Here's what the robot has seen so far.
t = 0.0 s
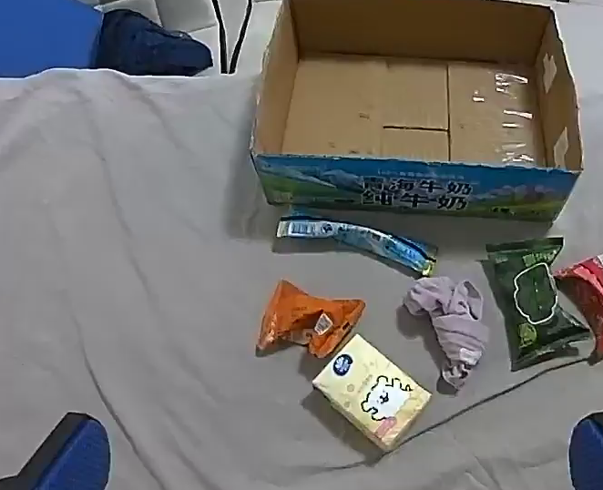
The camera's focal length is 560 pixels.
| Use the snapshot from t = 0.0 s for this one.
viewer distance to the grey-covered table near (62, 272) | 55.1 centimetres |
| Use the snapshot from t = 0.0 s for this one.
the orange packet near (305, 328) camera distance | 49.7 centimetres |
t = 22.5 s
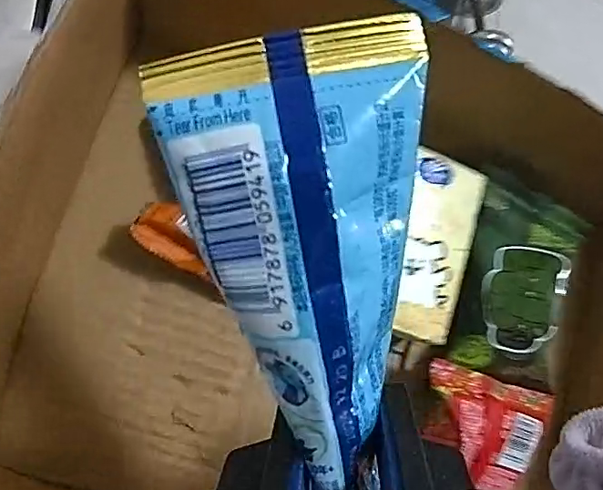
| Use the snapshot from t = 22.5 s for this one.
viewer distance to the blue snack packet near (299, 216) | 7.2 centimetres |
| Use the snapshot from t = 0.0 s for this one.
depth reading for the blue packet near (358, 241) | 53.1 centimetres |
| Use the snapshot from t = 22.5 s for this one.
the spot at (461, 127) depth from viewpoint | 28.6 centimetres |
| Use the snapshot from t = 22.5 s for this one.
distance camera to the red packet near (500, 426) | 25.6 centimetres |
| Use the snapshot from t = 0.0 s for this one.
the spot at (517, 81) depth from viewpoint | 61.7 centimetres |
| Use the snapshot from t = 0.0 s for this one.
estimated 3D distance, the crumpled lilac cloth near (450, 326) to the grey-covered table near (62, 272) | 39.5 centimetres |
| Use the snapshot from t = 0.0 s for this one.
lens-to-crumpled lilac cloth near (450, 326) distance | 48.0 centimetres |
